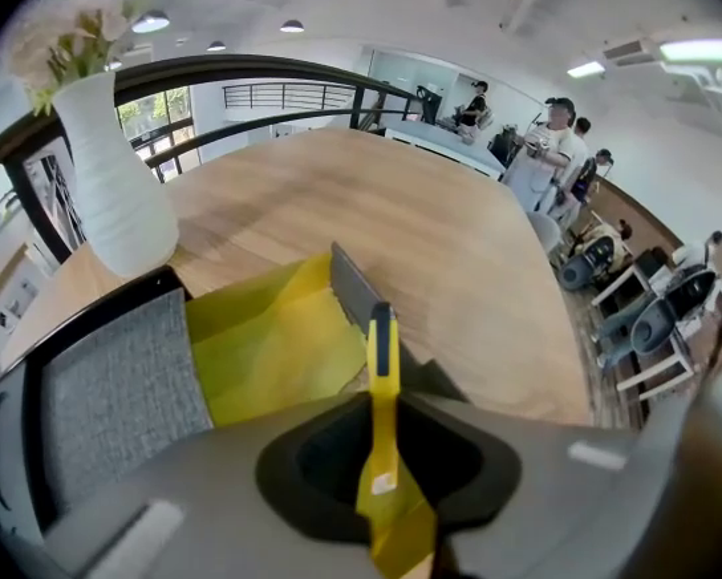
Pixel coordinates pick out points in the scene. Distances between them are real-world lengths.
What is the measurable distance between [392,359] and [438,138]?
1.53 m

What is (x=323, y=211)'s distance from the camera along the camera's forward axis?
0.29 metres

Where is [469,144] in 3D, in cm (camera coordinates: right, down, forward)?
(81.2, -113.5, 121.4)

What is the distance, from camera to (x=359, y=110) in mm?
1068

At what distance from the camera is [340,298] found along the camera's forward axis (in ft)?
0.62

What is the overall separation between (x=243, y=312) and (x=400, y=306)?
15.2 cm

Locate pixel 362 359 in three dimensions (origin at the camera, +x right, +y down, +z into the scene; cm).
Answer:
(0.1, 6.0, 16.6)

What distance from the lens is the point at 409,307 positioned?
0.21m

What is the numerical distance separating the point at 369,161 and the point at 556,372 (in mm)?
576

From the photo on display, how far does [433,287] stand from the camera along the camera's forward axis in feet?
0.76

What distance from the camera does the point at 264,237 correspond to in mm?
246

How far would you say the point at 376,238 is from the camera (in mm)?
272

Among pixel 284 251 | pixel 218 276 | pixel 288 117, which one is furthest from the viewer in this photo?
pixel 288 117

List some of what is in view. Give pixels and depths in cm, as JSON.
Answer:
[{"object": "yellow-lined box", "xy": [268, 339], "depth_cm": 16.6}]

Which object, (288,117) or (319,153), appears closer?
(319,153)

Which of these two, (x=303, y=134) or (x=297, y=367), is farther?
(x=303, y=134)

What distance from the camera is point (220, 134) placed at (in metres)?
0.48

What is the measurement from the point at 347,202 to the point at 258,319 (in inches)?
9.32
